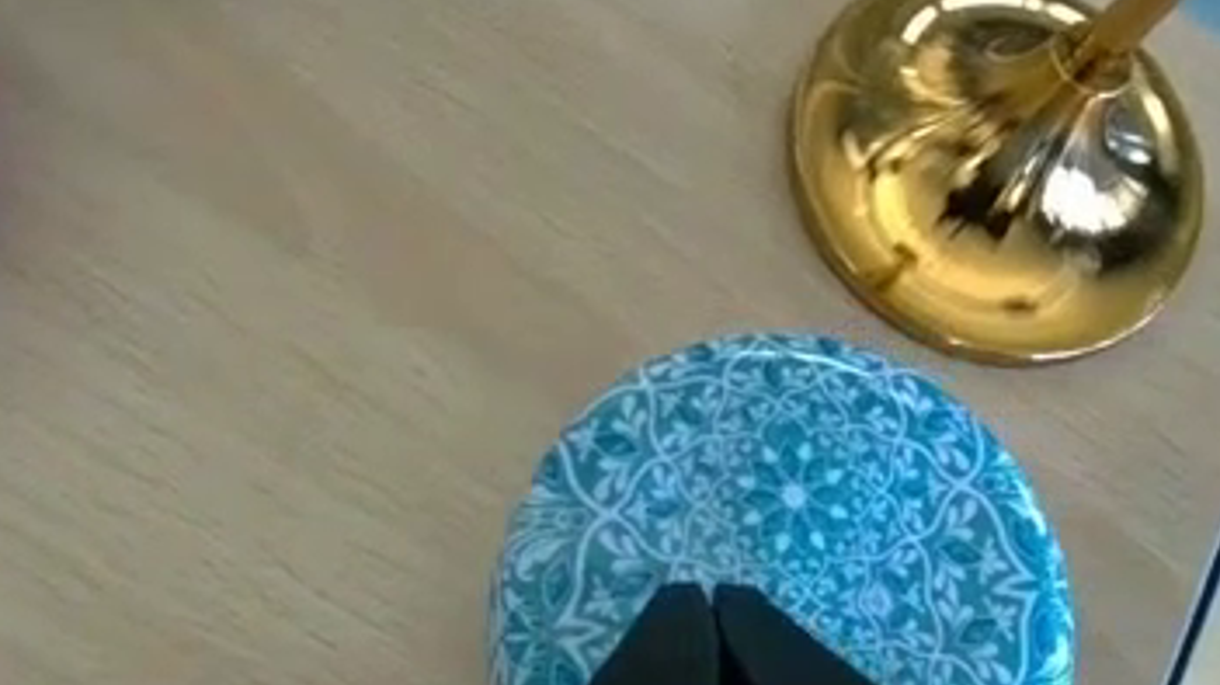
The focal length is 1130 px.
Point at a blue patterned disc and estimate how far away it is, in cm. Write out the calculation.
Location: (780, 467)
Edges: (510, 536), (1065, 571)
Apparent span = √((1065 − 510)² + (571 − 536)²) = 556 px
True span ≈ 6.3 cm
Depth = focal length × true span ÷ apparent span = 1130 × 6.3 ÷ 556 = 12.8 cm
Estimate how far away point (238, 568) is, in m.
0.148
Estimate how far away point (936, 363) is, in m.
0.171
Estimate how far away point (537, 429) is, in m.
0.159
